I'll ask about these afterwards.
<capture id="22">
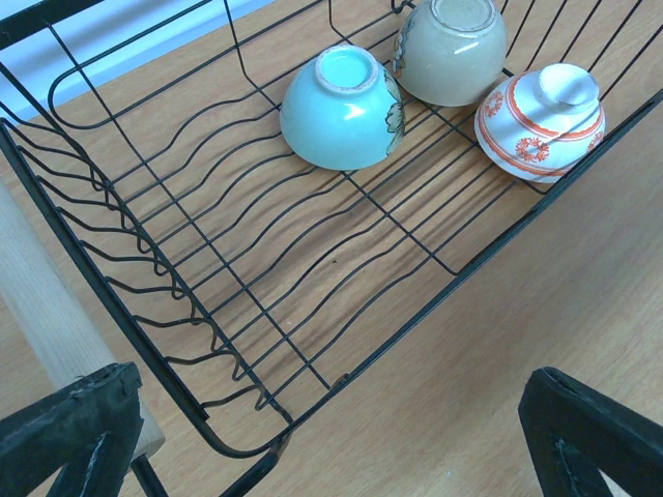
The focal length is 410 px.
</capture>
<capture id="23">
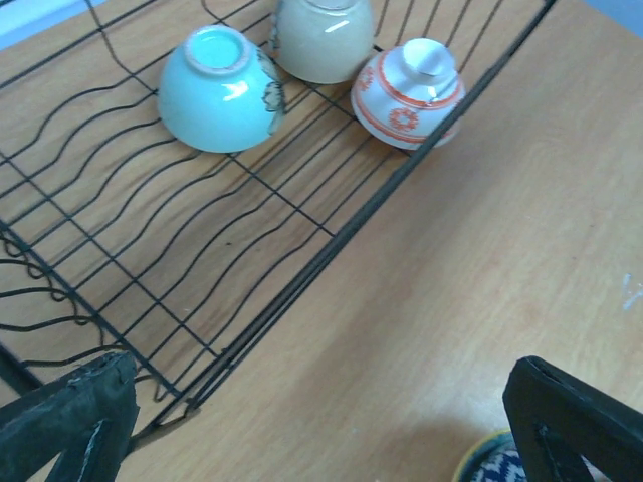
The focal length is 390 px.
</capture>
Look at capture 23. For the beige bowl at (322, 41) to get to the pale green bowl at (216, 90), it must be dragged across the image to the left.
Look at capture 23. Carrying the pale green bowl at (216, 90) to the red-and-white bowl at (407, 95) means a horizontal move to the right in the frame.
